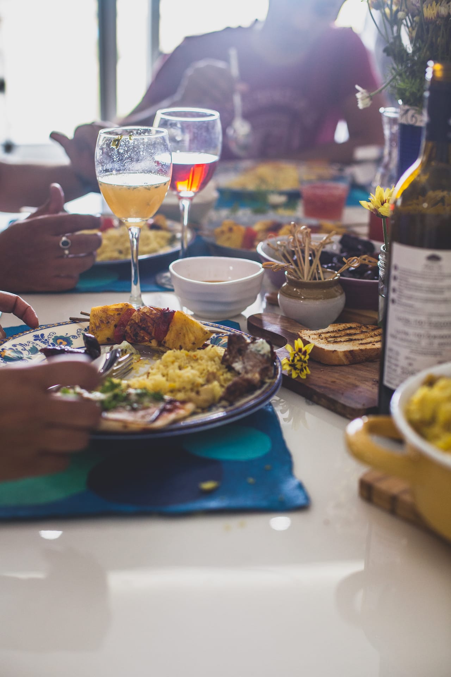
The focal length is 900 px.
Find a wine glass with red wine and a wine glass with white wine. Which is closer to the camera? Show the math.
Wine glass with red wine: pixel (190, 159), depth: about 107.8 cm
Wine glass with white wine: pixel (133, 181), depth: about 92.9 cm
Comparison: 92.9 < 107.8
Closer to the camera: wine glass with white wine
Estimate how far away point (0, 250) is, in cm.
104.8
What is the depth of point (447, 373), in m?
0.67
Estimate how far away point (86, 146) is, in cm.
135.2
